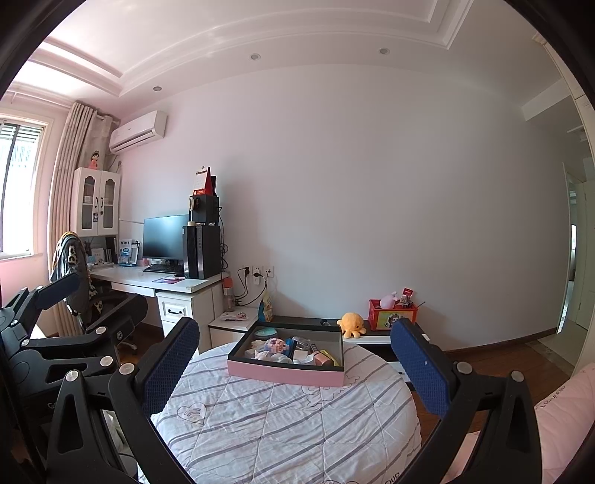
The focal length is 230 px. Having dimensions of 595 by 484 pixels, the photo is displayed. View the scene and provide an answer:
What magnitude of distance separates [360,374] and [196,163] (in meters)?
1.99

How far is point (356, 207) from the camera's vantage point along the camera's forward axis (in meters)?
1.61

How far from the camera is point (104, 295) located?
4.428 feet

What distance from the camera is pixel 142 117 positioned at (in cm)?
169.1

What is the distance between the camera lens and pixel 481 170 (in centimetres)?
138.6

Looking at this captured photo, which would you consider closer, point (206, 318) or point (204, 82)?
point (206, 318)

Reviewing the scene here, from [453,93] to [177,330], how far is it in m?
2.53

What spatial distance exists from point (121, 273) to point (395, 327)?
2185 millimetres

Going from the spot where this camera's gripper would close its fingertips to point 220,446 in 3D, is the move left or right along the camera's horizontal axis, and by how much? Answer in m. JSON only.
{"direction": "left", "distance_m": 0.124}

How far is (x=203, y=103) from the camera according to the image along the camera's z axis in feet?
5.73

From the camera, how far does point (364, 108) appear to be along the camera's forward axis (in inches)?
59.99

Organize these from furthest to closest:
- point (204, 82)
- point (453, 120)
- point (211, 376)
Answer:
point (204, 82), point (453, 120), point (211, 376)

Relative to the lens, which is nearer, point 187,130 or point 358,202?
point 358,202

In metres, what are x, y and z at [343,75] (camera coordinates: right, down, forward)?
(0.440, -1.564, 1.514)

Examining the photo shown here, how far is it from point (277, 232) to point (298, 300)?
53.7cm

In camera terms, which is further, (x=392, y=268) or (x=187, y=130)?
(x=187, y=130)

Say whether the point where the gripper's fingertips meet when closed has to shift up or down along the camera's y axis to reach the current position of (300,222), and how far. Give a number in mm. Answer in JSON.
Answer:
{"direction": "up", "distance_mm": 278}

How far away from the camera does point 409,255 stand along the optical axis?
157.1cm

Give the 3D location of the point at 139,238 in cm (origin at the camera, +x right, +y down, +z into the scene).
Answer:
(-158.0, -17.3, 197.4)

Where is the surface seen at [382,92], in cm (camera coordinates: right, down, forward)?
(76.0, -138.1, 147.8)

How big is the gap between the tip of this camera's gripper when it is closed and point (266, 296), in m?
1.56

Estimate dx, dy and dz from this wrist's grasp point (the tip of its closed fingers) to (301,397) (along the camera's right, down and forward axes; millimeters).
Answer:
(16, 276, 305)

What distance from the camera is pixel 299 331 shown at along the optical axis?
0.71 meters

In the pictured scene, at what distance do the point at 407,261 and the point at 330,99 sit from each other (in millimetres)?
1438

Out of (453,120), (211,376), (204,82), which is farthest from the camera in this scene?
(204,82)

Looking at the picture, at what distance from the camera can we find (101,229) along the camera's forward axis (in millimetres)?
1813

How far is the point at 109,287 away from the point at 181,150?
139.8 cm
